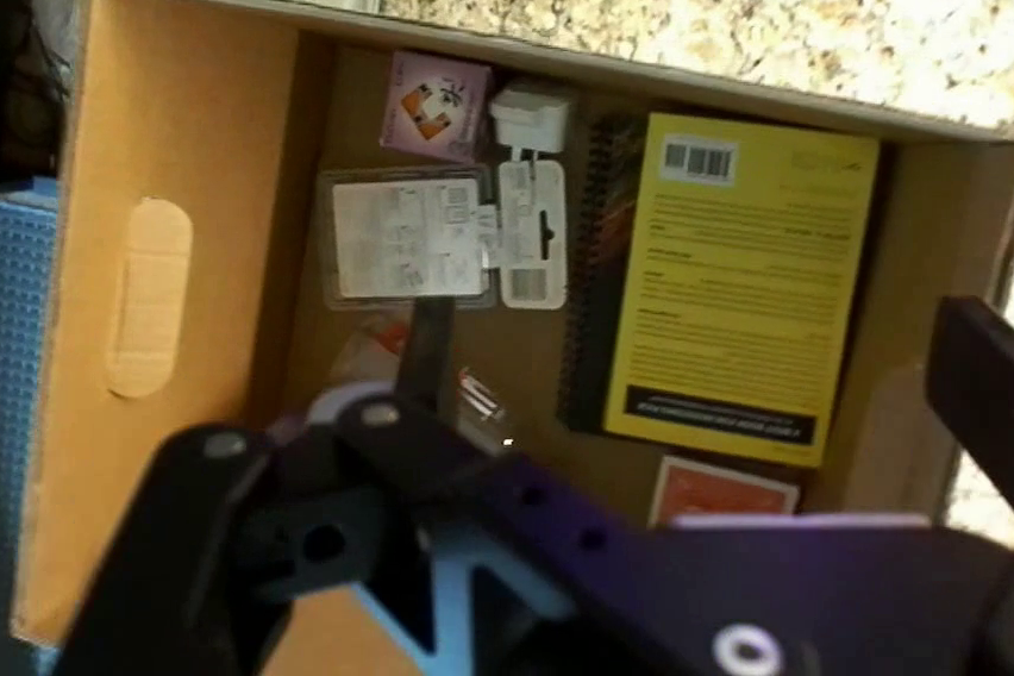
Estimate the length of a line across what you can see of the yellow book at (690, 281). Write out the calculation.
Physical span ≈ 17.7 cm
Edge pixels: (578, 265), (853, 306)
Apparent span = √((853 - 578)² + (306 - 265)²) = 278 px
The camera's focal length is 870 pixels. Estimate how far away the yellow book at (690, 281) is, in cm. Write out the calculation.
Depth = focal length · physical span / apparent span = 870 · 17.7 / 278 = 55.4 cm
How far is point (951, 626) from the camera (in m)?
0.083
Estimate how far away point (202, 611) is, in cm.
8.2
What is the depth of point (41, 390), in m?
0.395
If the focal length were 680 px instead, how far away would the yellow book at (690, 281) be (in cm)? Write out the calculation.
Depth = focal length · physical span / apparent span = 680 · 17.7 / 278 = 43.3 cm
